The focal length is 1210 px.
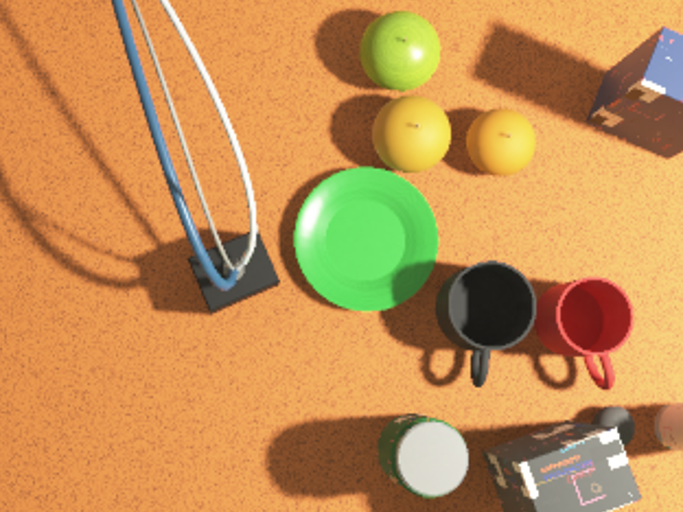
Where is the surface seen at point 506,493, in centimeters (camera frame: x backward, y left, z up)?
(-119.8, -16.0, -22.9)

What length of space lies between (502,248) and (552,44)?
0.754 feet

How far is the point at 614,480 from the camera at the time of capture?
109.8cm

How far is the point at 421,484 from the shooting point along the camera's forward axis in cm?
111.5

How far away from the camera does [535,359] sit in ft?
4.164

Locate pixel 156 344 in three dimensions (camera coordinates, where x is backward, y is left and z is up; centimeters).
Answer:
(-123.7, 18.9, -9.0)

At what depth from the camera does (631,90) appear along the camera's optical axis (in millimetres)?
1145

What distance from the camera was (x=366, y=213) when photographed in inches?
49.77

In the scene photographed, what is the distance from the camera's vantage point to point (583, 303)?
1.275m

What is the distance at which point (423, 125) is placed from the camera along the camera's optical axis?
1.206m

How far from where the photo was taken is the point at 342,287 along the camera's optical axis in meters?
1.247

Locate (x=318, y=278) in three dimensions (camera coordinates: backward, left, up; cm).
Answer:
(-124.2, 2.4, -2.3)

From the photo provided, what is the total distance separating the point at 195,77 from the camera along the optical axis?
1.266 metres
